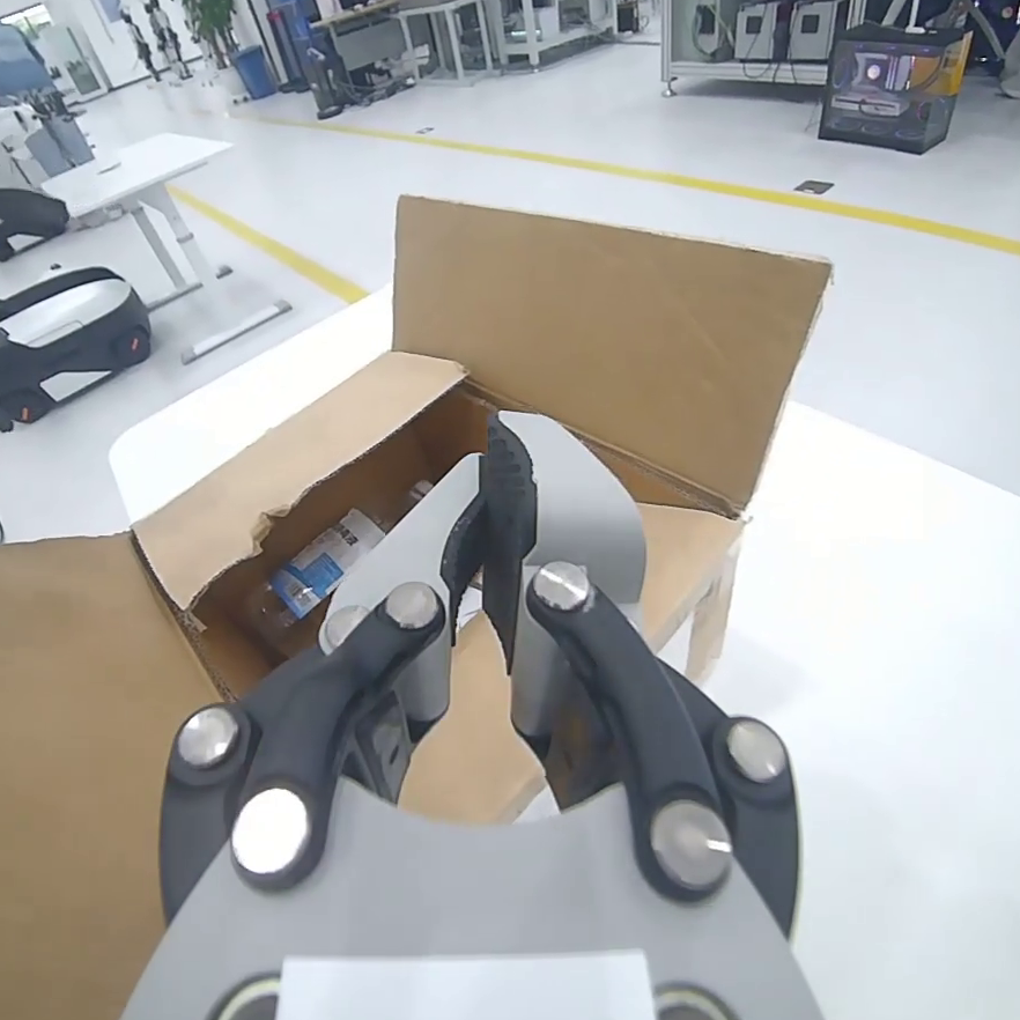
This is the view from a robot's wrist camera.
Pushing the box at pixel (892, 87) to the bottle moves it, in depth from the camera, closer
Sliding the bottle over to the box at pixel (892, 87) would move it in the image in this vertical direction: up.
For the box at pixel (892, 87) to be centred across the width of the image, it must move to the left.
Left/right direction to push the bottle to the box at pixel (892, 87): right.
